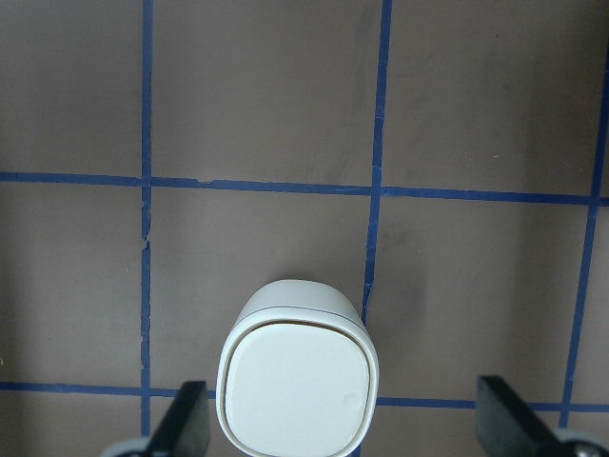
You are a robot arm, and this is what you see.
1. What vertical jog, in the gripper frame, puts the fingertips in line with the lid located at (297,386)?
84 mm down
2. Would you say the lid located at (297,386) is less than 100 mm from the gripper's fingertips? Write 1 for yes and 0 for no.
0
